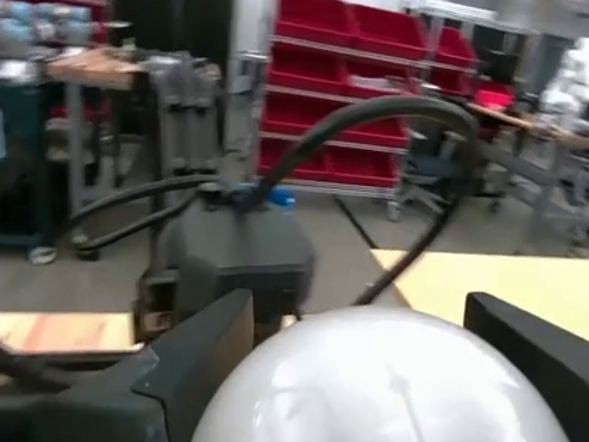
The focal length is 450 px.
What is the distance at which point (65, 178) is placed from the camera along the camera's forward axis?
2.318 m

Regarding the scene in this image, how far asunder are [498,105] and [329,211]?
1534 millimetres

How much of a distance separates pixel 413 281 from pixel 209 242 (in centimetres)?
72.7

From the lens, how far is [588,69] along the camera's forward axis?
268.7 centimetres

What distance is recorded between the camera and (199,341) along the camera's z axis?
0.076m

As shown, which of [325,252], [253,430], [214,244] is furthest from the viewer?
[325,252]

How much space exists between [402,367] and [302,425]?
1.7 cm

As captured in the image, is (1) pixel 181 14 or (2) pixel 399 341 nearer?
(2) pixel 399 341

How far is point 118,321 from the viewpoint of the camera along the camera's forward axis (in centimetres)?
67.0

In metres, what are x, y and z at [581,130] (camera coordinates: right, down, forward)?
(1.858, -0.585, 2.822)

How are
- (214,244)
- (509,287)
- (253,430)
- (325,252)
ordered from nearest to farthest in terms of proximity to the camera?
(253,430) → (214,244) → (509,287) → (325,252)

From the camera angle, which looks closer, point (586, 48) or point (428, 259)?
point (428, 259)

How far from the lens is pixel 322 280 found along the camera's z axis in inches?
92.17

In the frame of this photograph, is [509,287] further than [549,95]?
No

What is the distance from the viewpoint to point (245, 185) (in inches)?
8.90

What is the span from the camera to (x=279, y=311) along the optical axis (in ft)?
0.671

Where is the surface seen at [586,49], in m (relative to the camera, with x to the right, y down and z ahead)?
(1.793, -1.051, 2.672)

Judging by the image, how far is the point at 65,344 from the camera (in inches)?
23.97

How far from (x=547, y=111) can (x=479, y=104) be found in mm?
566

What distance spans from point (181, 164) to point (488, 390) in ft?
1.003

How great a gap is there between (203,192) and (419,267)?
0.768m

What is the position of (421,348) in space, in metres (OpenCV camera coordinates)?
(0.020, 0.020, 0.070)

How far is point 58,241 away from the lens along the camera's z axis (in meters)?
2.258
